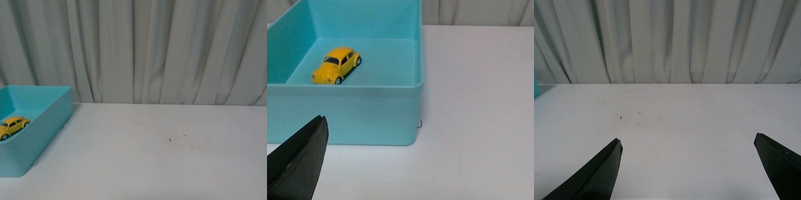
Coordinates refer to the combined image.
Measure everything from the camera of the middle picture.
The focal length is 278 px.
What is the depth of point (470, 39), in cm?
66.3
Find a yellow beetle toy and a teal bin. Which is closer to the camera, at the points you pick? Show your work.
Yellow beetle toy: pixel (337, 66), depth: about 45.3 cm
Teal bin: pixel (362, 114), depth: about 32.3 cm
Compare the depths: 32.3 < 45.3
Closer to the camera: teal bin
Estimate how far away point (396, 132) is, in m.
0.344
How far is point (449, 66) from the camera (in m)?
0.553
